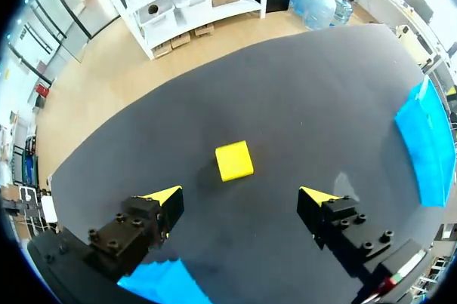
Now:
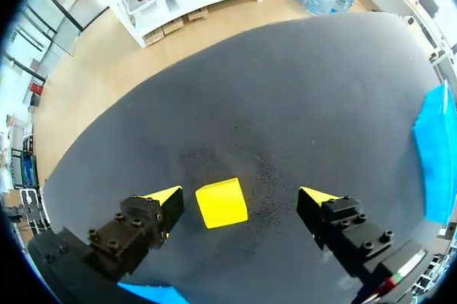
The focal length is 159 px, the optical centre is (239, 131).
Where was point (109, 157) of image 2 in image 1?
[138, 136]
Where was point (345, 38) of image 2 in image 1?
[330, 48]
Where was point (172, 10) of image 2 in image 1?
[180, 24]
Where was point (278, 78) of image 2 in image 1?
[275, 79]
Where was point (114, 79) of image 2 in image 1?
[122, 88]
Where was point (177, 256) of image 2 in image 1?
[191, 220]
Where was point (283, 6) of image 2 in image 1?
[284, 22]
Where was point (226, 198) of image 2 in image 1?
[239, 154]
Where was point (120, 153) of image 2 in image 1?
[149, 132]
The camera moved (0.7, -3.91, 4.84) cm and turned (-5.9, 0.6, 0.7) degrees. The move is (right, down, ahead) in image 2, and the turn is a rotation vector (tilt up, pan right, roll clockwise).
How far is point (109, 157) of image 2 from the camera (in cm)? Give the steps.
In image 1: (138, 136)
Lens distortion: too large to triangulate
Depth ≈ 13.2 cm
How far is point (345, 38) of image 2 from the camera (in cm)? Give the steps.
In image 1: (330, 48)
Lens distortion: too large to triangulate
Depth ≈ 16.2 cm
